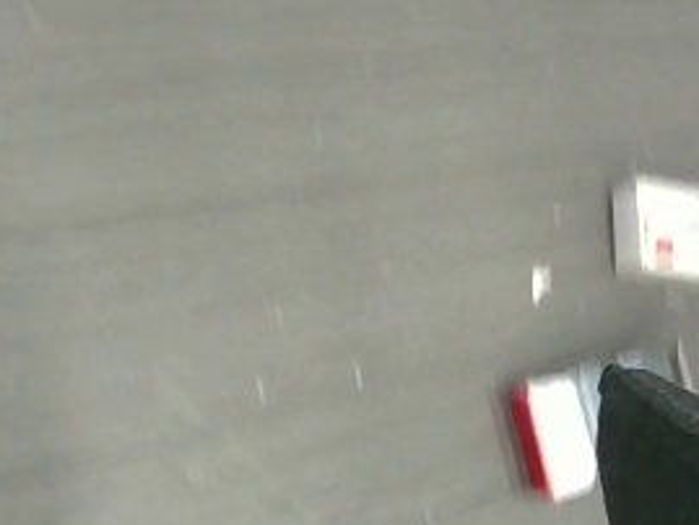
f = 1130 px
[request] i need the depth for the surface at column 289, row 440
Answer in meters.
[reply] 0.337 meters
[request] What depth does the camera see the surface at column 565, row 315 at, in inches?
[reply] 15.8 inches
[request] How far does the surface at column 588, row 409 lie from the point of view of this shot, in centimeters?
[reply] 38.9 centimeters
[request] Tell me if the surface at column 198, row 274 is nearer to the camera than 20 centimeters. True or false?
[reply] False
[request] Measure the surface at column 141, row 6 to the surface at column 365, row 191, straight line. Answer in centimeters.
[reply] 9.2 centimeters
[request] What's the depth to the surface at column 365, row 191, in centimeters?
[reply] 36.7 centimeters
